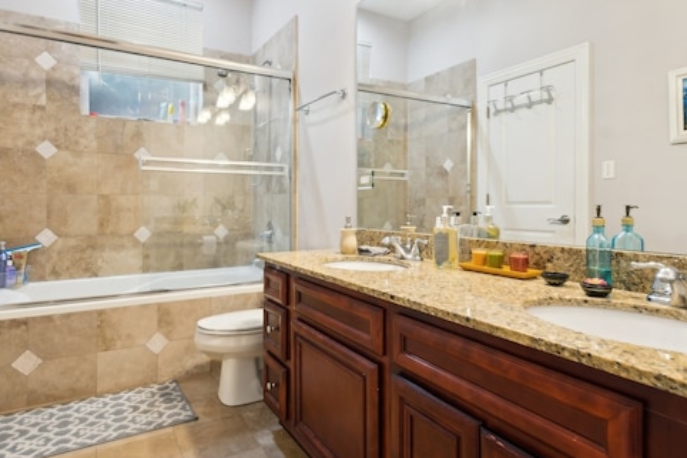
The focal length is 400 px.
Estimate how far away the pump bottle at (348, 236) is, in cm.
202.1
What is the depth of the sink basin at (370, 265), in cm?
179.6
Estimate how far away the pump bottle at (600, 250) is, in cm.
110.0
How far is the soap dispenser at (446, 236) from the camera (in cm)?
151.6
